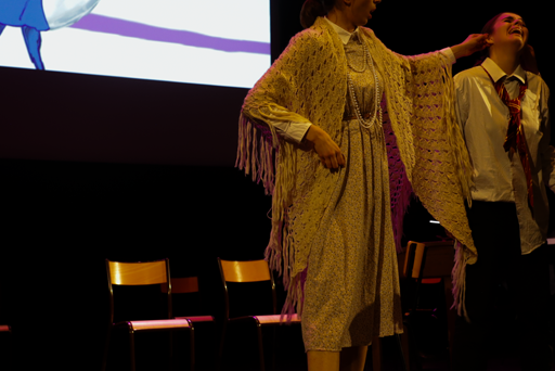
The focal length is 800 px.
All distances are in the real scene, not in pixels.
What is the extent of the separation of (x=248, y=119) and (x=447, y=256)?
260 centimetres

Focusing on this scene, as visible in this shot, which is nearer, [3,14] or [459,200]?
[459,200]

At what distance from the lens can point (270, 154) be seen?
227 cm

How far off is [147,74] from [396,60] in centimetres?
327

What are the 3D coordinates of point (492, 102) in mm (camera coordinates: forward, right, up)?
(2619, 712, 274)

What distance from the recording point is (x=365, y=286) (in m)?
2.15

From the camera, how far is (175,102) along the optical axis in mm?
5587

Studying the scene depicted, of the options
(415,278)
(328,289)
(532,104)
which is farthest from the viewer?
(415,278)

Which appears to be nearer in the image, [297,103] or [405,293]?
[297,103]

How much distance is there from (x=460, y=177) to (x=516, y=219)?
1.01 ft

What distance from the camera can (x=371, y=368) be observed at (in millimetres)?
5371

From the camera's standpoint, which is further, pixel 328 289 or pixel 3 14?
pixel 3 14

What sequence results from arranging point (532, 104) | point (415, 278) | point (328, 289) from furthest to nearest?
point (415, 278), point (532, 104), point (328, 289)

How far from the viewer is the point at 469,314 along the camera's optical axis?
252 cm

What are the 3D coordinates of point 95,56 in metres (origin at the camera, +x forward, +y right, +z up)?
(5.22, -1.20, 0.85)

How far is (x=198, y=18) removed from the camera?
5.51 meters

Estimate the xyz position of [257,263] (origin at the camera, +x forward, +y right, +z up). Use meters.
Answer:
(5.00, -0.12, -0.48)

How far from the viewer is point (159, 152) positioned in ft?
18.4

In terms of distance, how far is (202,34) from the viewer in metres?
5.53

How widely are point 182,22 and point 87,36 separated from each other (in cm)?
67

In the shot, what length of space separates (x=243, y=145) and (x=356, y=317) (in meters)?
0.56

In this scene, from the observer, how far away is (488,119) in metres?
2.59

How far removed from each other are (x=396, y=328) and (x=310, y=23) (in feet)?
3.02
